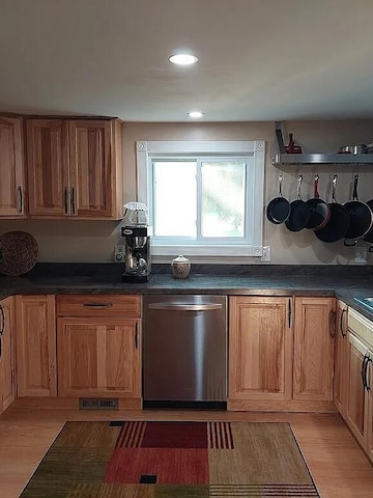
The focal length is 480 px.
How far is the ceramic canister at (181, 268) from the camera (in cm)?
366.9
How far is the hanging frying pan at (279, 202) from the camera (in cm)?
376.4
